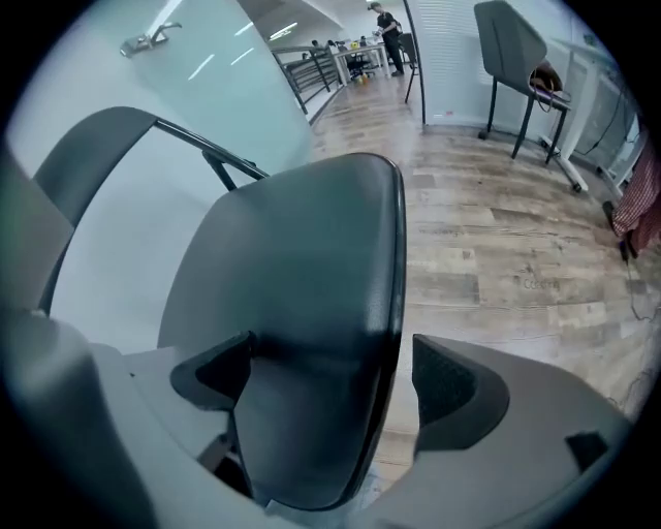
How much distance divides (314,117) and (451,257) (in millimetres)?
1963

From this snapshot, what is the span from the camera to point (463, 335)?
1.181ft

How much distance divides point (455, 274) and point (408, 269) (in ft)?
0.53

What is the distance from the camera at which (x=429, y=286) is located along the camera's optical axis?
1.468 feet

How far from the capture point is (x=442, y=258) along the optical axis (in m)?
0.46

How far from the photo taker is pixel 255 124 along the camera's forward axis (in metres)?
0.60

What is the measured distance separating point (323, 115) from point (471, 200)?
6.117ft

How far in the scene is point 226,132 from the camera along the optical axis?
48.4 centimetres

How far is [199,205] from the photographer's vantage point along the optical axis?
0.49m

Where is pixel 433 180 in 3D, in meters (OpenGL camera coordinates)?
(0.459, 0.364, -0.586)

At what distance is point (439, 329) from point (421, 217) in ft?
1.31

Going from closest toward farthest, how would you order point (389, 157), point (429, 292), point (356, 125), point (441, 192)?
point (429, 292), point (441, 192), point (389, 157), point (356, 125)

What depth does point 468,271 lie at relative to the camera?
41.8 cm

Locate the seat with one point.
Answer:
[309,309]

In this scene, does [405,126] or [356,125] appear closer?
[405,126]

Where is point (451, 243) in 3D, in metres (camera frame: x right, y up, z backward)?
(0.423, 0.062, -0.468)

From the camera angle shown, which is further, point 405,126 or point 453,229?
point 405,126

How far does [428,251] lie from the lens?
1.599 feet
